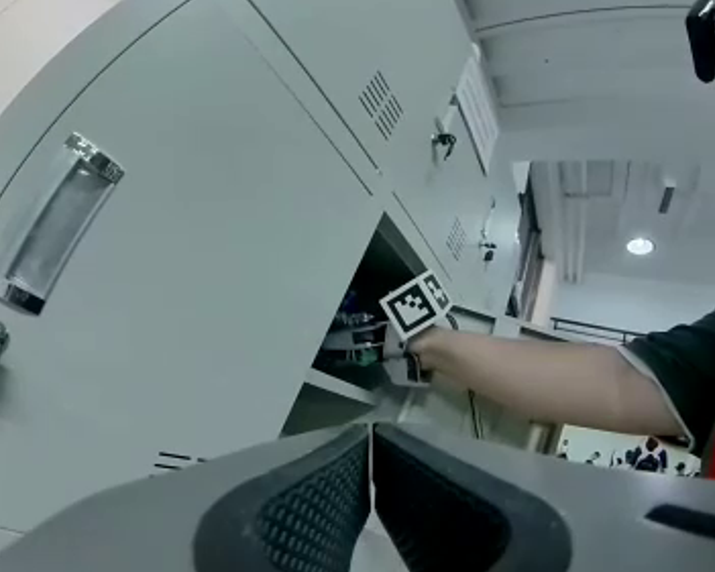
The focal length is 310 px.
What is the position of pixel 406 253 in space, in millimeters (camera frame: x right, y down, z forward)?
(74, -49, 457)

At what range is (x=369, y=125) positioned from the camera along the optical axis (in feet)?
1.10

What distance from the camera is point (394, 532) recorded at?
92mm

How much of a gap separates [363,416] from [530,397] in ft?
0.97

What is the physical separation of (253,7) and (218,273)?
0.23 meters

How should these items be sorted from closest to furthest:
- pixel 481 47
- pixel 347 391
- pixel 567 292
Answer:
pixel 347 391 < pixel 481 47 < pixel 567 292

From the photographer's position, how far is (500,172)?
2.346ft

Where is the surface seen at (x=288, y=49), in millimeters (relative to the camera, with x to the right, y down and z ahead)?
(-65, -218, 238)

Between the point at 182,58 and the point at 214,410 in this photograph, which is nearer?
the point at 182,58

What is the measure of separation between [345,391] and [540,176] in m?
5.14

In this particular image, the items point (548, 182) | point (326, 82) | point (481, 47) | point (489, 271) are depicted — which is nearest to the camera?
point (326, 82)

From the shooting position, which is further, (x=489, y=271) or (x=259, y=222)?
(x=489, y=271)

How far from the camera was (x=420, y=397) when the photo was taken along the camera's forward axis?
50.5cm

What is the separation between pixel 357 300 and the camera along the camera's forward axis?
65.5 cm

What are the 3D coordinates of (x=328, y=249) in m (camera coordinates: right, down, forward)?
(-0.030, -0.038, 0.316)

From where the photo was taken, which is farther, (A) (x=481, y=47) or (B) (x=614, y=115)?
(A) (x=481, y=47)

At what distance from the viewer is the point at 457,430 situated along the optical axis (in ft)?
1.53

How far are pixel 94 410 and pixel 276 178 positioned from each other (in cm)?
23.0

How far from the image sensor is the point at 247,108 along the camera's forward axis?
0.730ft

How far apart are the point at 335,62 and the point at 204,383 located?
13.23 inches

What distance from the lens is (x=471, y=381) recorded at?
1.353 feet

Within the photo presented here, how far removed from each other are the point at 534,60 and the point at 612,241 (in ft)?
16.66

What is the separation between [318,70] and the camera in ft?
0.88
